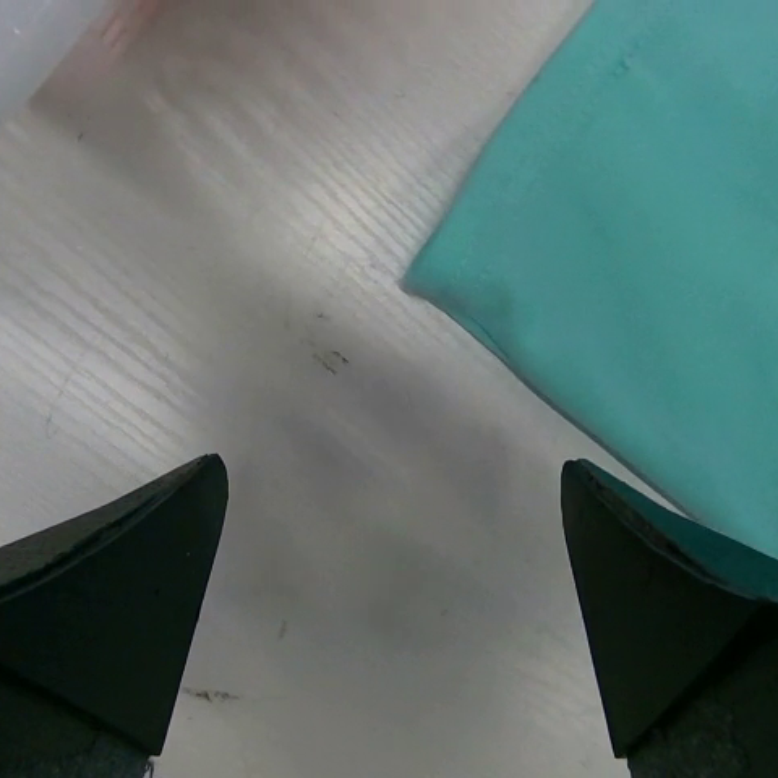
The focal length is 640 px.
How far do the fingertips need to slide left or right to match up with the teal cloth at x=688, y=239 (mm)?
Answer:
right 80
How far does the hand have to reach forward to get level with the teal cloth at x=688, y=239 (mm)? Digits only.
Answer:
66
